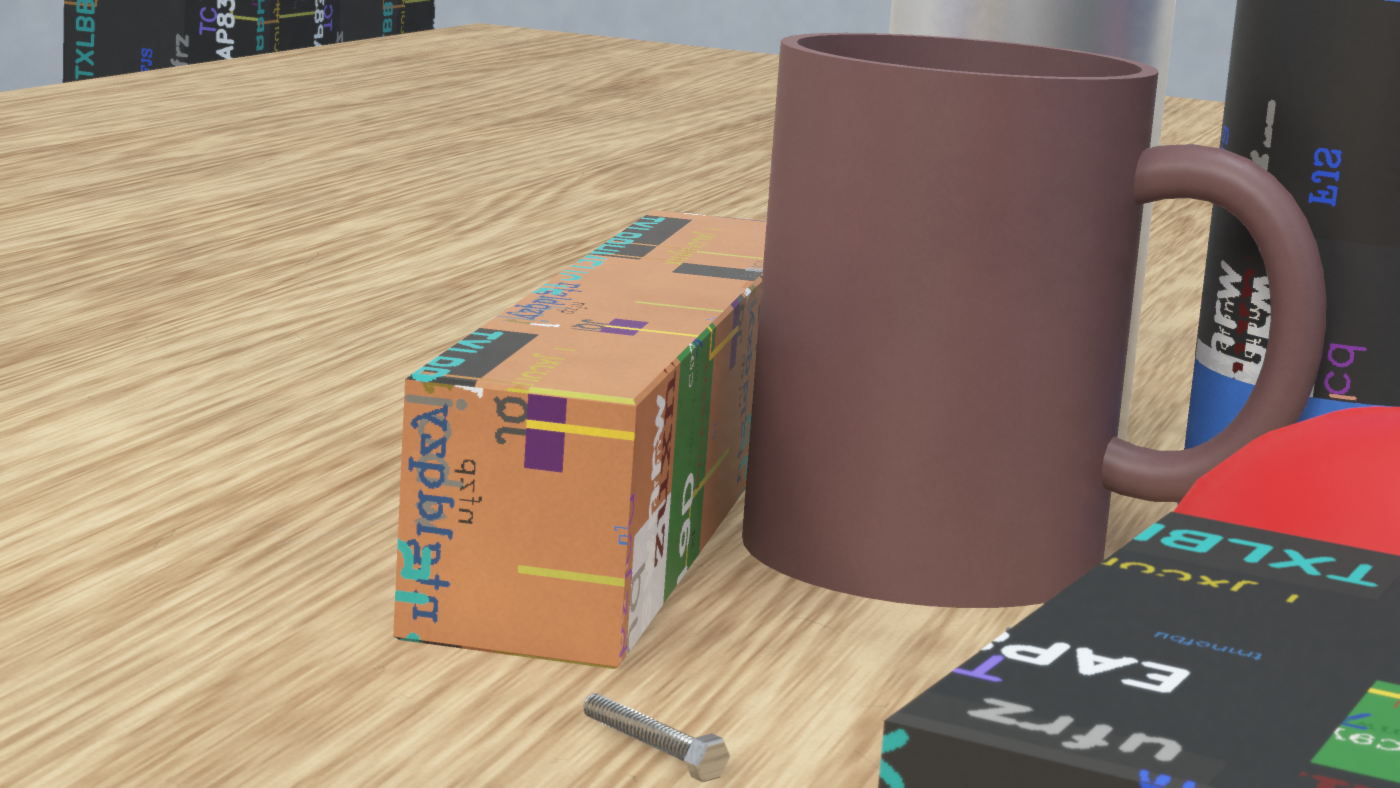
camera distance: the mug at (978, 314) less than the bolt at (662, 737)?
No.
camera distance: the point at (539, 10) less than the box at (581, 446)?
No.
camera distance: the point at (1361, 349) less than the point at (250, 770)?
No.
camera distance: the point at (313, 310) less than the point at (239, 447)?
No.
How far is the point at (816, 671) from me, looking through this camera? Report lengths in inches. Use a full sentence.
The camera depth at the point at (816, 671) is 17.0in.
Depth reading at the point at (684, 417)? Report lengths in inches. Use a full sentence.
In camera coordinates, the point at (684, 417) has a depth of 18.0in.
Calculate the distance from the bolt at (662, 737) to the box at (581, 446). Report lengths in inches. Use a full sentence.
The real-world distance between the bolt at (662, 737) and the box at (581, 446) is approximately 2.2in.
